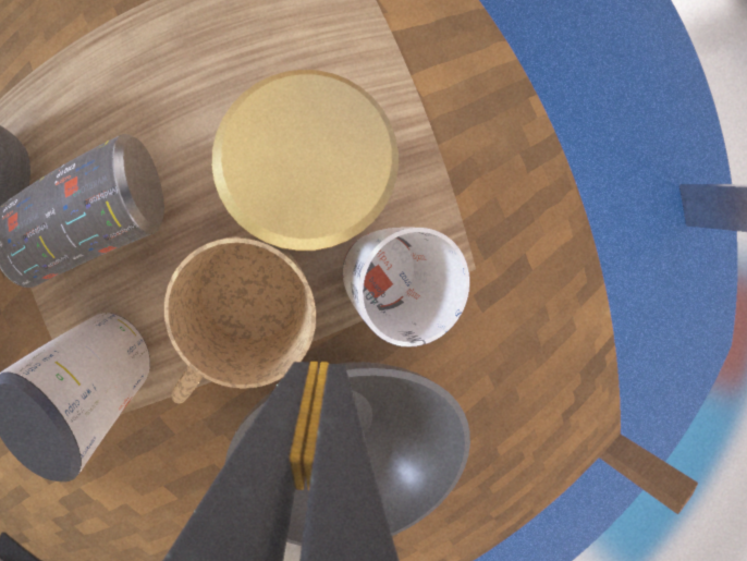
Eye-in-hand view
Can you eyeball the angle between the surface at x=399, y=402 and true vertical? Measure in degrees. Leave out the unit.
41

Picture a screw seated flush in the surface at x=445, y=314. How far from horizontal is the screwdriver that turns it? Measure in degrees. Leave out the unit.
0

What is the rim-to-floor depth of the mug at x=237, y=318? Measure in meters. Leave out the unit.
0.068

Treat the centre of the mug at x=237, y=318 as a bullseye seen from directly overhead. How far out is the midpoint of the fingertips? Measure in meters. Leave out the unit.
0.033

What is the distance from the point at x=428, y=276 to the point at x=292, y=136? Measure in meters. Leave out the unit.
0.152

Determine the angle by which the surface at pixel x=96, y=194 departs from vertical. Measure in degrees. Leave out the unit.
83

